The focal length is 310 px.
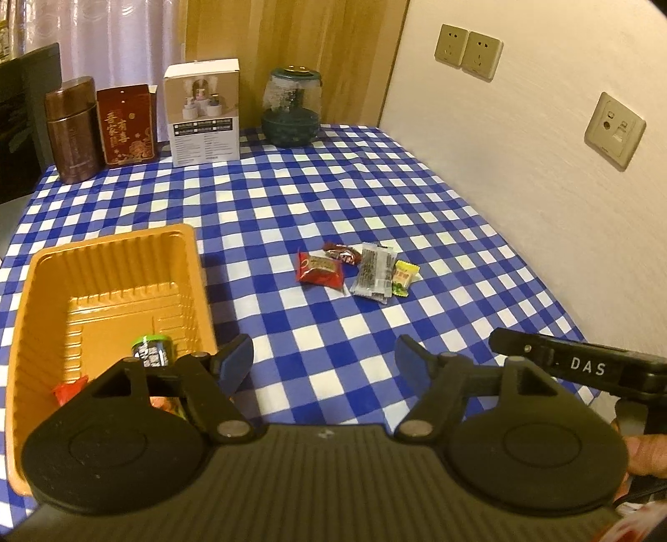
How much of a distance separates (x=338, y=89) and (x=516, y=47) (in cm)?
44.0

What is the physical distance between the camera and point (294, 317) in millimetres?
341

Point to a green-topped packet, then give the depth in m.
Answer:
[152,350], 0.260 m

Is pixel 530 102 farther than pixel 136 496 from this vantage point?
Yes

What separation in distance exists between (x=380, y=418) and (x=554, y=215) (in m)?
0.421

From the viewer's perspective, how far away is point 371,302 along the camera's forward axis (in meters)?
0.371

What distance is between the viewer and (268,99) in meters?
0.556

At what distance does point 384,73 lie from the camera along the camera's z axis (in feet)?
2.259

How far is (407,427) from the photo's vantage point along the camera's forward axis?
0.060 m

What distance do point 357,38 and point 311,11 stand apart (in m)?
0.136

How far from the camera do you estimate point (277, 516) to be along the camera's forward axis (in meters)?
0.037

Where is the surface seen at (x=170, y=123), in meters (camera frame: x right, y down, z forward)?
(-0.275, -0.250, 0.466)

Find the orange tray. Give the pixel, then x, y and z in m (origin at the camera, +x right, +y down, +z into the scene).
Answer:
(104, 267), at (-0.258, 0.004, 0.298)

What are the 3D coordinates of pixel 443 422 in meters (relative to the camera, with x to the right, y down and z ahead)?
(0.027, 0.036, 0.060)

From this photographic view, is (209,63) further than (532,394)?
Yes

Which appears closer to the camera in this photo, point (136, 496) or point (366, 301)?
point (136, 496)

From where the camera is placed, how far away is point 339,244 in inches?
17.15

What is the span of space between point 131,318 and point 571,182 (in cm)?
63.9

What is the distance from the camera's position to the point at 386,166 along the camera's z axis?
635mm
